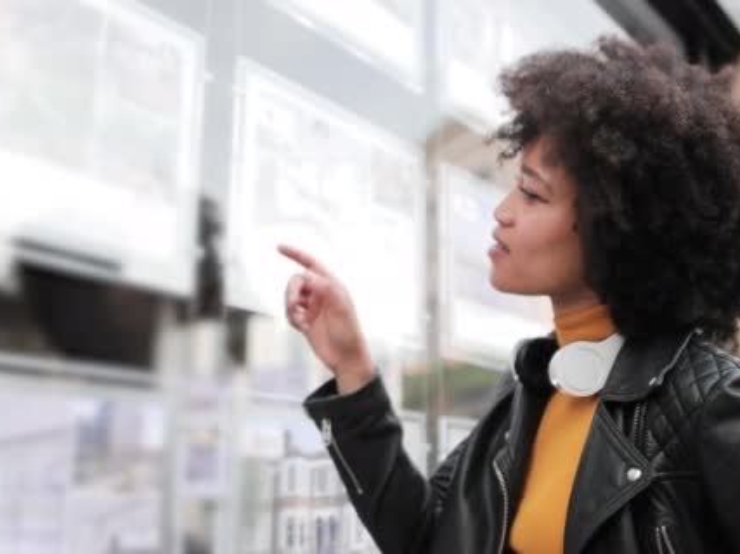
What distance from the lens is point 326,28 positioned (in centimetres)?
115

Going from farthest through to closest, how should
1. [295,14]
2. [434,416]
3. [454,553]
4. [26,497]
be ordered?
[434,416], [295,14], [454,553], [26,497]

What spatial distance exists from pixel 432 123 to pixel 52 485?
871 millimetres

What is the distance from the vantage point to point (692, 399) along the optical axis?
0.73 metres

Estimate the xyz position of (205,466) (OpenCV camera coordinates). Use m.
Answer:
(-0.17, 0.19, 0.85)

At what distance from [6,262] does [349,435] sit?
1.26ft

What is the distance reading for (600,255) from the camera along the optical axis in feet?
2.75

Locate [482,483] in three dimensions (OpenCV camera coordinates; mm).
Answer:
(117, 215, 877)

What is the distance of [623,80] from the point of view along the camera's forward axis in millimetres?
873

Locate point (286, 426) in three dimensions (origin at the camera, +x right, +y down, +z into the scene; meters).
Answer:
(-0.10, 0.18, 1.01)

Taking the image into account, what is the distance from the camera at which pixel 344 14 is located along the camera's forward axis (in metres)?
1.19

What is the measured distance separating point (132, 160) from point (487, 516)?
0.50m

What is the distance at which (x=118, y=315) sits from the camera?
2.48 ft

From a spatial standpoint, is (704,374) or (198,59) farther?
(198,59)

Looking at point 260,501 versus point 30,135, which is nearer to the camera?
point 30,135

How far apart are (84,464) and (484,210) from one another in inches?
36.3

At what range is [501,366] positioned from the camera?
148cm

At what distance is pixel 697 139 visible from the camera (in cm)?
85

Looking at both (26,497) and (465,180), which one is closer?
(26,497)

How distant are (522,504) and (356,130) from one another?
23.3 inches

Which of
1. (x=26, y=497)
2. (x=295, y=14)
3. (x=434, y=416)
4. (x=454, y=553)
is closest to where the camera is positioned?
(x=26, y=497)

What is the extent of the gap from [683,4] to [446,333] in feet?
4.23

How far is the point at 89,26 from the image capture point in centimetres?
80
